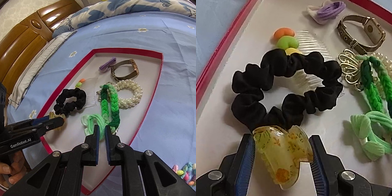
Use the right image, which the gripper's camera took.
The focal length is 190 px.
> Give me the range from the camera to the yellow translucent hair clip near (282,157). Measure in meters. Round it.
About 0.11 meters from the camera.
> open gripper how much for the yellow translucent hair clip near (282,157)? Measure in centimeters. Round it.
That'd be about 3 centimeters.
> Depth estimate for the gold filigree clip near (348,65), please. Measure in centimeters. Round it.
Looks like 19 centimeters.
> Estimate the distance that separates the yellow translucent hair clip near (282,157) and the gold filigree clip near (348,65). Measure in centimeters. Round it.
I get 12 centimeters.
